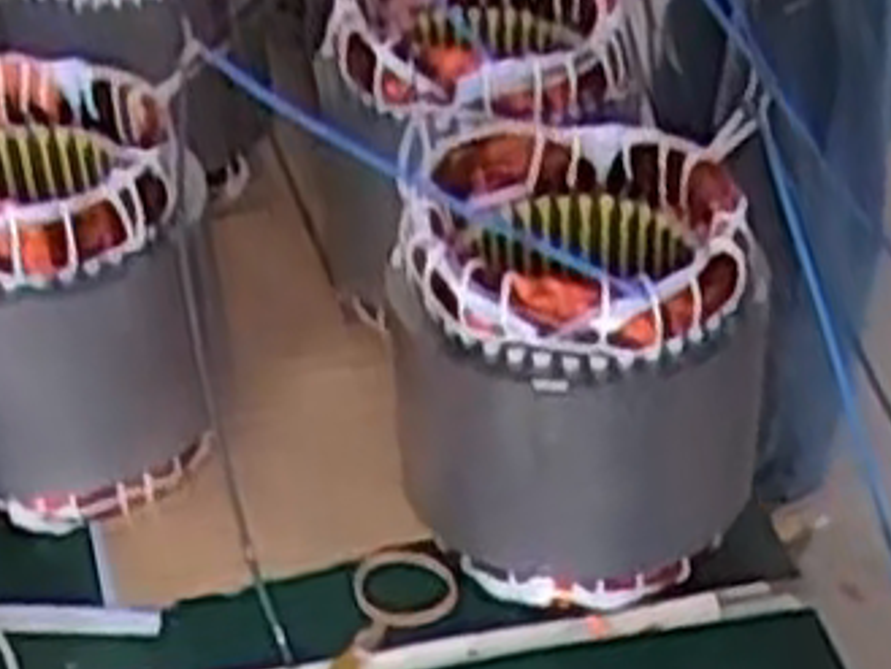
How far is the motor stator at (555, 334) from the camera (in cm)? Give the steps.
Edge pixels: (580, 125), (580, 607)
Physical size ≈ 20.8 cm
Apparent size = 607 - 125 = 482 px
Focal length ≈ 1830 px
Depth = focal length · physical size / apparent size = 1830 · 20.8 / 482 = 79.0 cm
